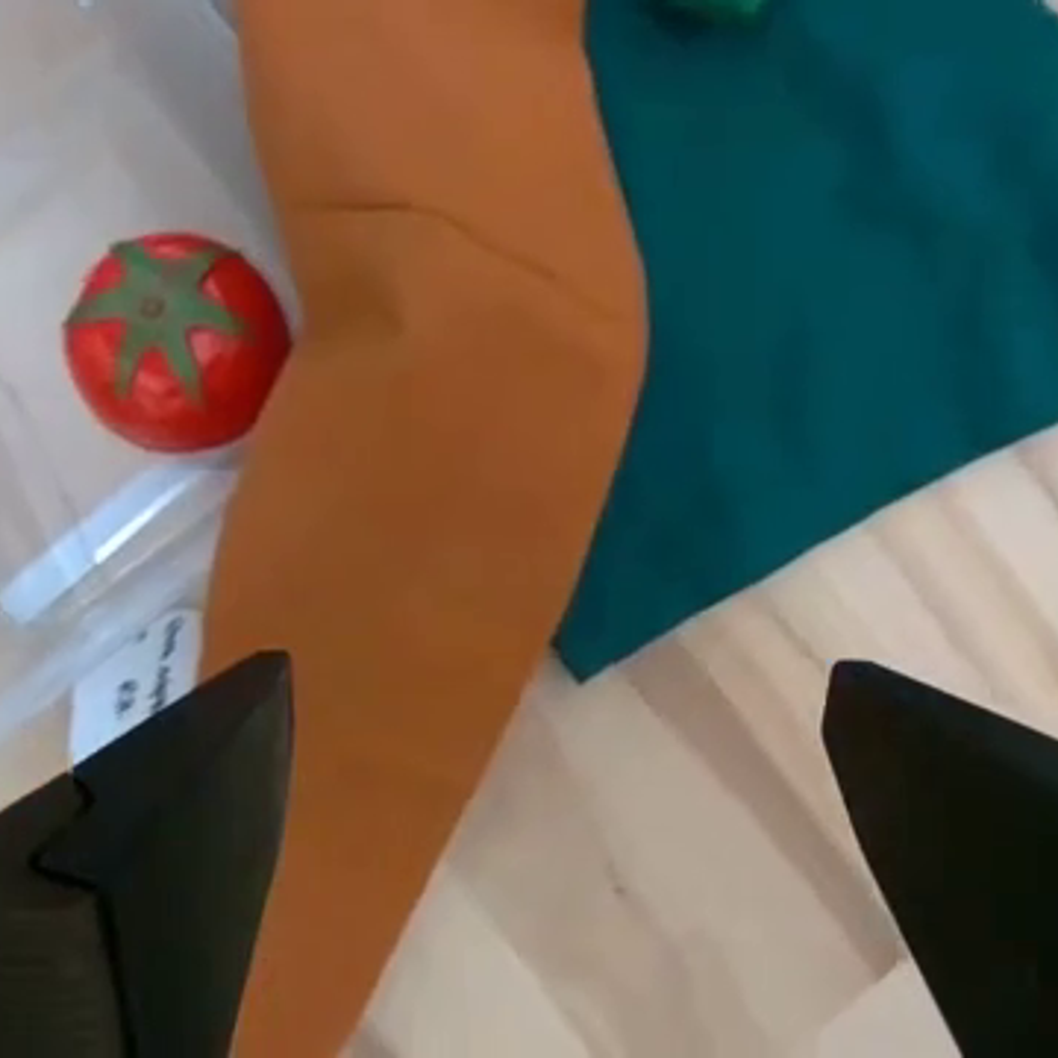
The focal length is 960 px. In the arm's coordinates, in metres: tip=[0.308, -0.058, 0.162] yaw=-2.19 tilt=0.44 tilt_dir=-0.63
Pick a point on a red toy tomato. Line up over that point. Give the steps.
Red toy tomato: at (171, 336)
Going straight down, the gripper lands at: (509, 658)
Error right in the picture ≈ -0.079 m
Error up in the picture ≈ 0.075 m
Picture right, in the arm's axes = (cos(yaw), sin(yaw)) = (cos(-2.19), sin(-2.19)) = (-0.580, -0.814)
Picture up, in the arm's axes = (-sin(yaw), cos(yaw)) = (0.814, -0.580)
Move = error right × picture right + error up × picture up = -0.079 × (-0.580, -0.814) + 0.075 × (0.814, -0.580) = (0.107, 0.021) m
Target = tip + move = (0.308, -0.058) + (0.107, 0.021) = (0.415, -0.037) m
Distance to move = √(0.107² + 0.021²) = 0.109 m
Lined up to begin with (within 0.02 m)? 0.109 ≥ 0.02, so no
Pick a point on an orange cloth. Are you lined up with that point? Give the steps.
Orange cloth: at (418, 442)
Going straight down, the gripper lands at: (509, 658)
Error right in the picture ≈ -0.019 m
Error up in the picture ≈ 0.044 m
Picture right, in the arm's axes = (cos(yaw), sin(yaw)) = (cos(-2.19), sin(-2.19)) = (-0.580, -0.814)
Picture up, in the arm's axes = (-sin(yaw), cos(yaw)) = (0.814, -0.580)
Move = error right × picture right + error up × picture up = -0.019 × (-0.580, -0.814) + 0.044 × (0.814, -0.580) = (0.047, -0.010) m
Target = tip + move = (0.308, -0.058) + (0.047, -0.010) = (0.355, -0.068) m
Distance to move = √(0.047² + (-0.010)²) = 0.048 m
Lined up (within 0.02 m)? 0.048 ≥ 0.02, so no
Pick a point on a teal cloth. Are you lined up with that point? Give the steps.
Teal cloth: at (886, 265)
Going straight down, the gripper lands at: (509, 658)
Error right in the picture ≈ 0.115 m
Error up in the picture ≈ 0.113 m
Picture right, in the arm's axes = (cos(yaw), sin(yaw)) = (cos(-2.19), sin(-2.19)) = (-0.580, -0.814)
Picture up, in the arm's axes = (-sin(yaw), cos(yaw)) = (0.814, -0.580)
Move = error right × picture right + error up × picture up = 0.115 × (-0.580, -0.814) + 0.113 × (0.814, -0.580) = (0.025, -0.159) m
Target = tip + move = (0.308, -0.058) + (0.025, -0.159) = (0.333, -0.217) m
Distance to move = √(0.025² + (-0.159)²) = 0.161 m
Lined up (within 0.02 m)? 0.161 ≥ 0.02, so no
